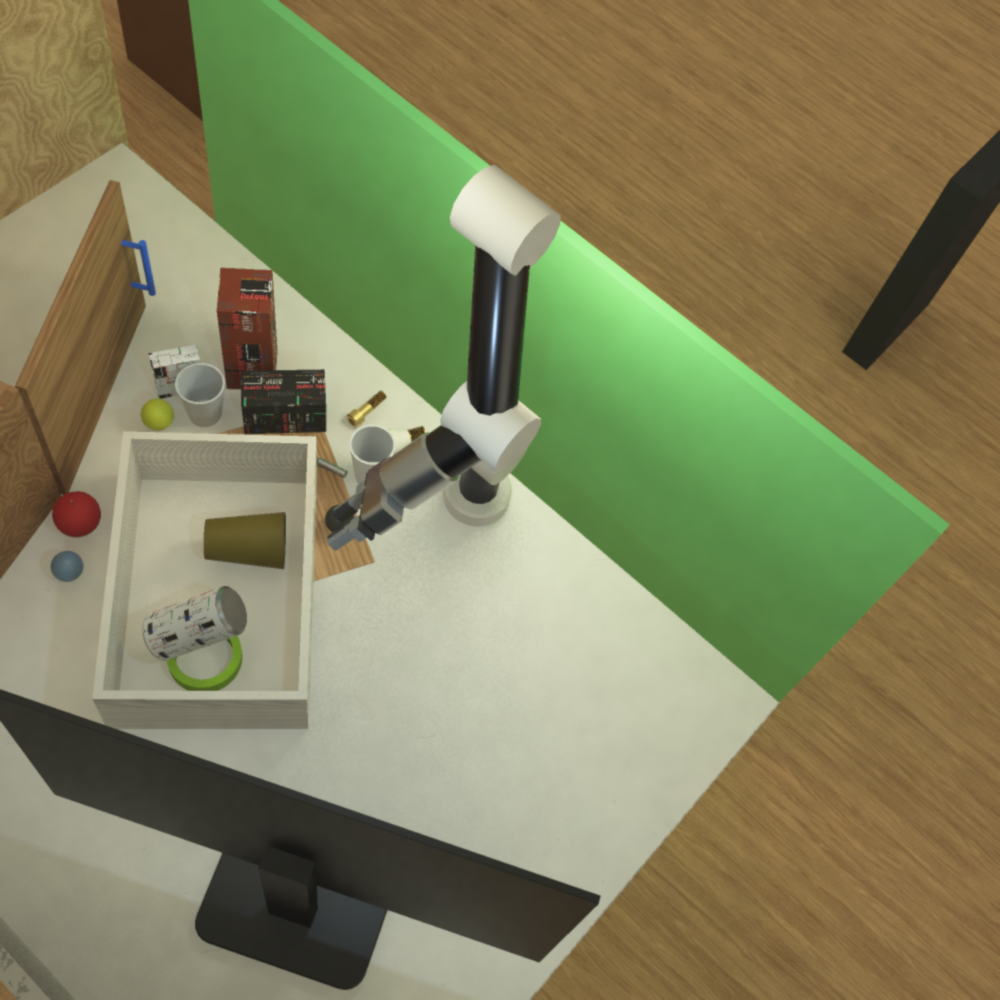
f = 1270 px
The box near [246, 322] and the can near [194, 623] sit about 0.4 meters from each other.
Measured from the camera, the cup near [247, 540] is 1.7 meters away.
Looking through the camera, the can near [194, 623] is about 1.6 meters away.
